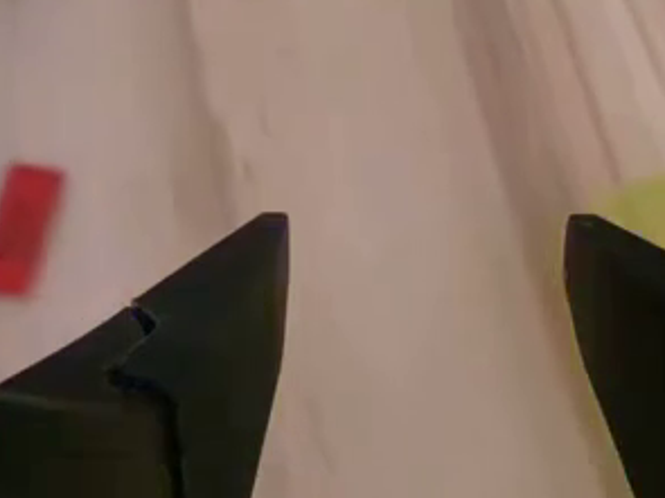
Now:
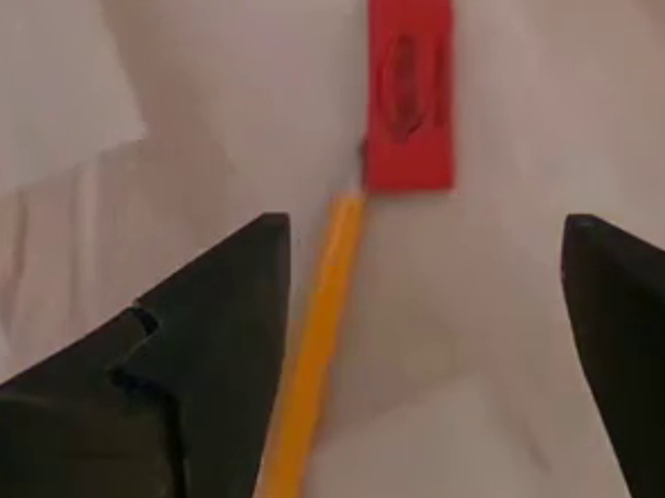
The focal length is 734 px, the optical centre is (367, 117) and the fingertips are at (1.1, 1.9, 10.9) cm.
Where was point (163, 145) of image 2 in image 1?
out of view
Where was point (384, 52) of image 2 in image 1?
[8, 205]
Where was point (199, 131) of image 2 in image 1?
out of view
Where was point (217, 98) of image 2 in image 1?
out of view
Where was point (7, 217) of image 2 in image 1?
out of view
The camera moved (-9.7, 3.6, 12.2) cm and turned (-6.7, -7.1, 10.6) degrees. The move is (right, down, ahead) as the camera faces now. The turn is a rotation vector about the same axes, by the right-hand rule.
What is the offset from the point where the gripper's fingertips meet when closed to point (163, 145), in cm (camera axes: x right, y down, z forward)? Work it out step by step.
Same point in image 1: out of view, so can't triangulate
Depth by eye ≈ 16.6 cm
Right of the camera = (x − centre x) × depth / focal length = (163 − 367) × 16.6 / 734 = -4.6 cm
Down from the camera = (y − centre y) × depth / focal length = (145 − 117) × 16.6 / 734 = 0.6 cm
From the fingertips = (right, down, depth) − fingertips = (-4.6, 0.6, 16.6) − (1.1, 1.9, 10.9) = (-5.7, -1.3, 5.7) cm
Between the fingers? no
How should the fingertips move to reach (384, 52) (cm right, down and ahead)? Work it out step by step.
Same point in image 1: (8, 205)
Lens distortion: small
Without the rotation = (8, 205) rotated by (6.7, 7.1, -10.6) degrees = (131, 169)
Disparity in x = 131 − 384 = -253 px
Pixels from centre = 131 − 367 = -236 px
Depth = (focal length × move right − pixels from centre × move ahead) / disparity = (734 × (-9.7) − (-236) × 12.2) / (-253) = (-7119.8 − (-2879.2)) / (-253) = -4240.6 / (-253) = 16.8 cm
Right of the camera = (x − centre x) × depth / focal length = (384 − 367) × 16.8 / 734 = 0.4 cm
Down from the camera = (y − centre y) × depth / focal length = (52 − 117) × 16.8 / 734 = -1.5 cm
From the fingertips = (right, down, depth) − fingertips = (0.4, -1.5, 16.8) − (1.1, 1.9, 10.9) = (-0.7, -3.4, 5.9) cm
Between the fingers? no
